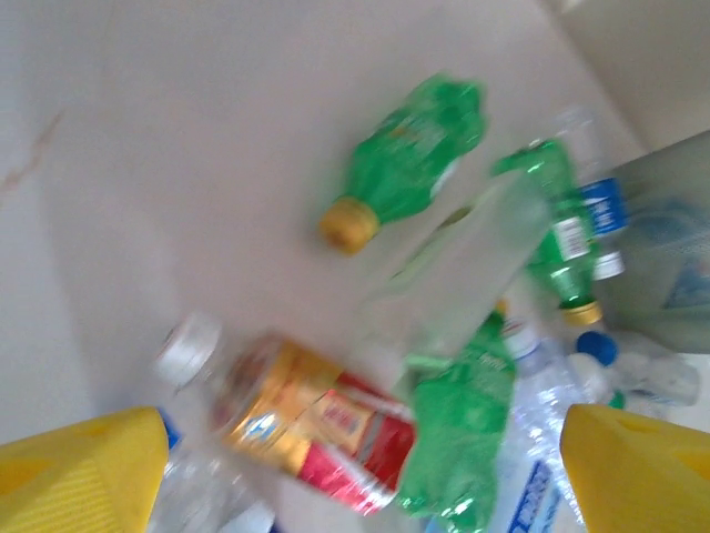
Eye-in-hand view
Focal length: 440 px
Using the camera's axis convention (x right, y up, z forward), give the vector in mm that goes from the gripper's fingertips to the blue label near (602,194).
(217, 97, 289)

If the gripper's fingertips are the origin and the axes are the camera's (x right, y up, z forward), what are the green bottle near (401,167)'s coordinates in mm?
(25, 93, 164)

